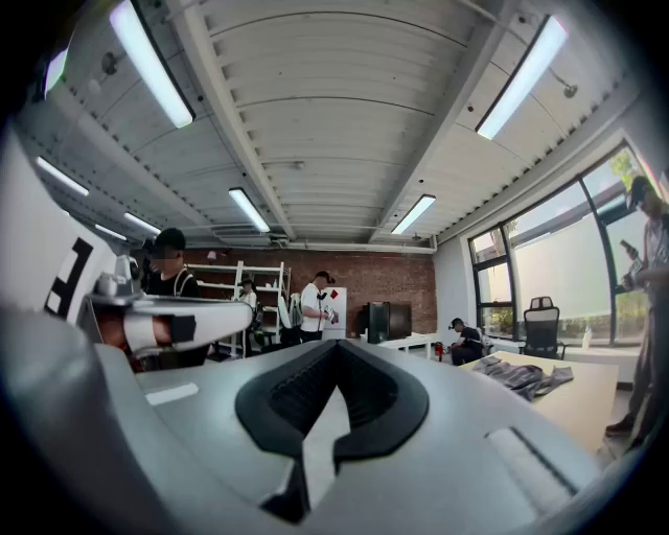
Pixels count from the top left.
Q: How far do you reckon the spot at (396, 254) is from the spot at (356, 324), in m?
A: 2.03
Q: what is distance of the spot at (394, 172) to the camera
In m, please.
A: 1.81
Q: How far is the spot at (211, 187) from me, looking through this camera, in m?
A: 1.83
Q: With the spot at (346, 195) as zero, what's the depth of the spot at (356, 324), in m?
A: 1.20
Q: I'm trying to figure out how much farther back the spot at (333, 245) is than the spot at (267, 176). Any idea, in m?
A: 1.60
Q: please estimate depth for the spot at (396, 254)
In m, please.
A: 3.95
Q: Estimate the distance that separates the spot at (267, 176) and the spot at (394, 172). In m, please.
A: 1.67
